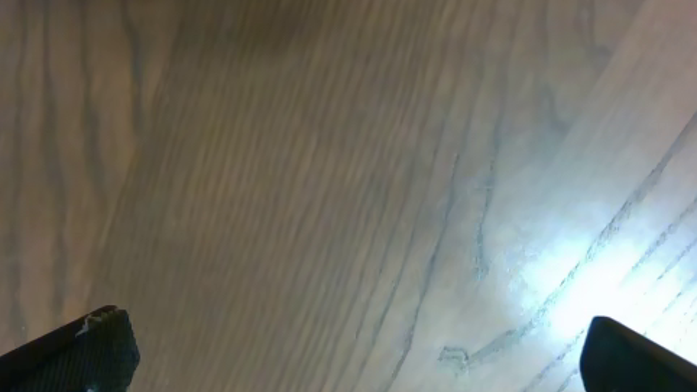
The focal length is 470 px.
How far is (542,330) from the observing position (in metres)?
0.238

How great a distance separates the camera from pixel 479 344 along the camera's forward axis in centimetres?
24.3

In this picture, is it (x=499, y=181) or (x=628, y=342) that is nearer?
(x=628, y=342)

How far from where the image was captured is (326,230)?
9.07 inches

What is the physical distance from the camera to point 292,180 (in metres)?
0.224

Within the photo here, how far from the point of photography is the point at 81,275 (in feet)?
0.808

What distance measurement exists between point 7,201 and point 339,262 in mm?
171

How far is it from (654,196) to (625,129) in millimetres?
36

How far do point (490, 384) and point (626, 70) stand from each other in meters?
0.168

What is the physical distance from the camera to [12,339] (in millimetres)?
260

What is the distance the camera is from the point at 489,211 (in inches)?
8.76

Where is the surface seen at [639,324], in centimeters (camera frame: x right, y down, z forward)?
(14.6, 6.4, 23.4)

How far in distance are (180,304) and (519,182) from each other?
0.182m

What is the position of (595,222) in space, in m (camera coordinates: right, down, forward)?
(0.117, 0.012, 0.221)

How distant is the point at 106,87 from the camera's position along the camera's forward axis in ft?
0.713

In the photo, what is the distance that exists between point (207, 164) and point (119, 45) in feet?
0.218

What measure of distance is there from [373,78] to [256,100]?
0.054 m

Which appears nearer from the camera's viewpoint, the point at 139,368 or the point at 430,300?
the point at 430,300

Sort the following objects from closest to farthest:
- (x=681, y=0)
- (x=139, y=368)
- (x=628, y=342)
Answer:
1. (x=628, y=342)
2. (x=681, y=0)
3. (x=139, y=368)

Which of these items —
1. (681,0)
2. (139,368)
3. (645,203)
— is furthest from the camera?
(139,368)

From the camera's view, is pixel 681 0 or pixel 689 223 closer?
pixel 681 0

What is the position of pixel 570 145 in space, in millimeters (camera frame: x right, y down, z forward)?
(101, -23, 211)

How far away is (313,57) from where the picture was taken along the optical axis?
207 millimetres
